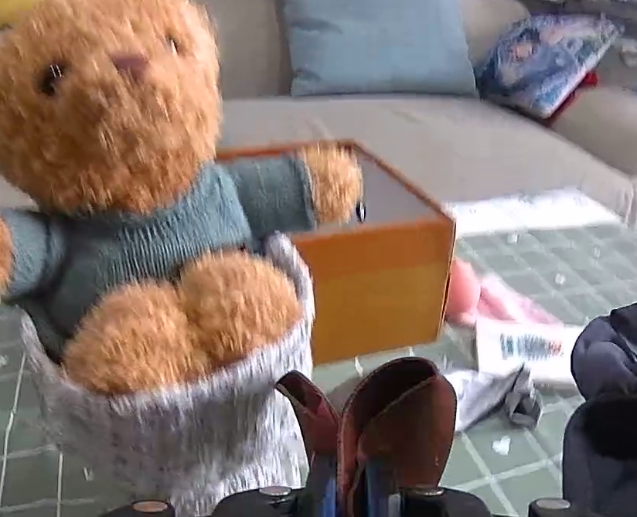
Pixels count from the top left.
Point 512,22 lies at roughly 1.410 meters from the camera.
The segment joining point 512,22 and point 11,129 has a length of 1.487 meters.
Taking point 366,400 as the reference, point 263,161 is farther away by 0.146 meters.
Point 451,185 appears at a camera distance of 0.815 meters.
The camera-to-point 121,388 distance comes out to 0.183 meters.
